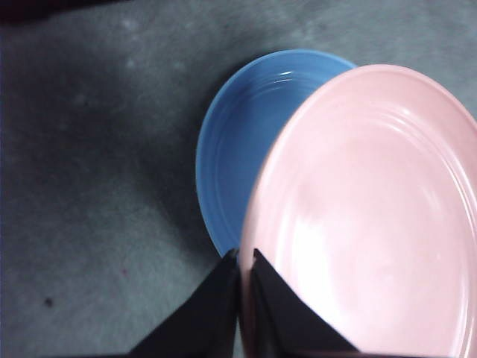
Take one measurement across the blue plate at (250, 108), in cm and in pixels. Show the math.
Actual size ≈ 14.3 cm
Edges: (201, 210), (305, 50)
Size in the image = √((305 − 201)² + (210 − 50)²) = 191 px
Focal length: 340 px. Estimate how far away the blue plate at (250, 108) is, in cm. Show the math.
Distance = focal length × actual size ÷ size in the image = 340 × 14.3 ÷ 191 = 25.5 cm
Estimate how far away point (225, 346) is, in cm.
9.2
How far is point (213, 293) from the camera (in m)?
0.091
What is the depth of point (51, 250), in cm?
20.3
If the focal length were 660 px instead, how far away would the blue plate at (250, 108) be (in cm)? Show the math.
Distance = focal length × actual size ÷ size in the image = 660 × 14.3 ÷ 191 = 49.4 cm
